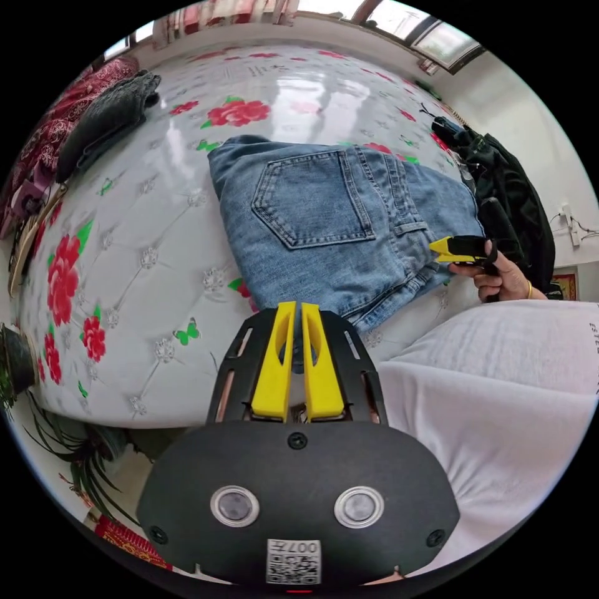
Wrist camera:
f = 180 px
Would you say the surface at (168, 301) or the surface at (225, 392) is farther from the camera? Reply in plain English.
Out of the surface at (168, 301) and the surface at (225, 392), the one further from the camera is the surface at (168, 301).

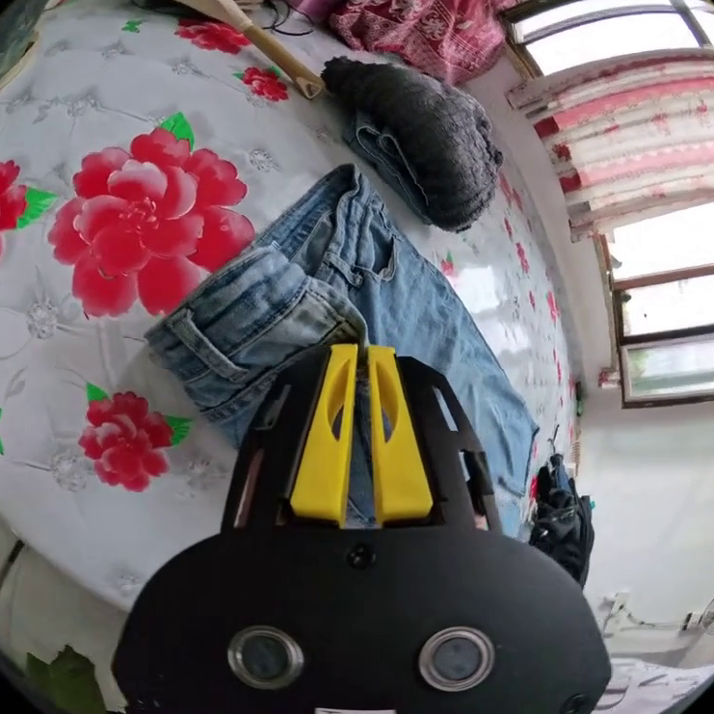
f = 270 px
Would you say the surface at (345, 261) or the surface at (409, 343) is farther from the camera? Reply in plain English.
Out of the surface at (345, 261) and the surface at (409, 343), the one further from the camera is the surface at (409, 343).

